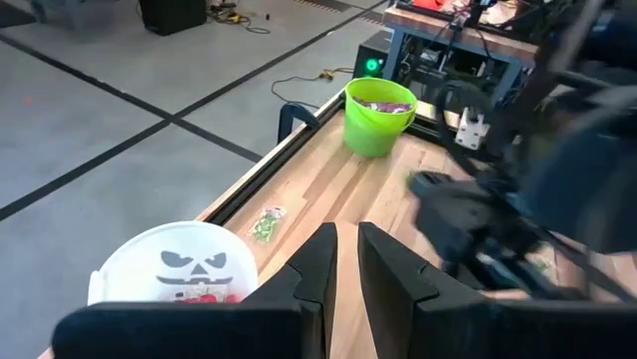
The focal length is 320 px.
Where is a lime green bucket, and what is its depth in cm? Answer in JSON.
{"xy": [374, 128], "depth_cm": 62.3}
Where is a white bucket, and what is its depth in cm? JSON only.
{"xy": [184, 262], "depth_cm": 38.5}
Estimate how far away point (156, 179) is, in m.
1.73
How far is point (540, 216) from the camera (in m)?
0.16
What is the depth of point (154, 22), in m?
3.13
